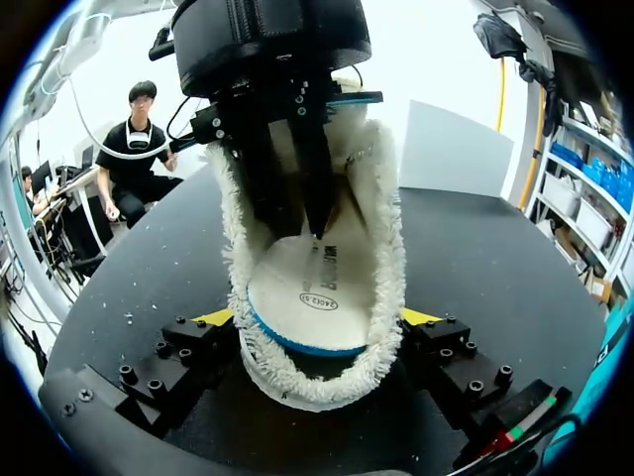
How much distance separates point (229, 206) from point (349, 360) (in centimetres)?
8.6

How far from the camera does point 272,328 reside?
6.7 centimetres

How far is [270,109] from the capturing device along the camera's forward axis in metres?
0.098

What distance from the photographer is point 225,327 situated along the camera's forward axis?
0.257 feet

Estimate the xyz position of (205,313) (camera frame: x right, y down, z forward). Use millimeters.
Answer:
(-71, 51, 114)

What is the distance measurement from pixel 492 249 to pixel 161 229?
0.380m

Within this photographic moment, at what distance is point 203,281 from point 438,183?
0.358 m

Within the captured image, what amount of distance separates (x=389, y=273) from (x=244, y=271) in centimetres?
6.0

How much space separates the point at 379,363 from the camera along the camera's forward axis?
0.057 meters

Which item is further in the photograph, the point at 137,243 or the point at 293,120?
the point at 137,243

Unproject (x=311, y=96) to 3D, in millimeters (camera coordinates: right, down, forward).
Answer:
(-3, -76, 98)

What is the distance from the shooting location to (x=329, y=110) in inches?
4.32

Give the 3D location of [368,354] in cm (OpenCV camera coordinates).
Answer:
(1.7, 4.0, 6.1)

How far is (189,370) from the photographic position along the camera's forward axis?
0.049 meters

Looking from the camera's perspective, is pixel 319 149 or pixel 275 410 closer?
pixel 275 410

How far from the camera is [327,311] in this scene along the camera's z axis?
81 millimetres

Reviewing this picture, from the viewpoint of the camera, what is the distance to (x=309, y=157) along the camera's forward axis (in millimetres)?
119

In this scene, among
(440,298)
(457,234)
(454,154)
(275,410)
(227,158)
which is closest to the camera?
(275,410)

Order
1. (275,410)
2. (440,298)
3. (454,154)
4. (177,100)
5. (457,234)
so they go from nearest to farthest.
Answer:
(275,410) < (440,298) < (457,234) < (454,154) < (177,100)

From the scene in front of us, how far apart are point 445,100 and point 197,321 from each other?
172.9cm

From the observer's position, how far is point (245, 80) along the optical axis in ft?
0.261

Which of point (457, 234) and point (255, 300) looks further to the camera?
point (457, 234)

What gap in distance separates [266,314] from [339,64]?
0.402 feet
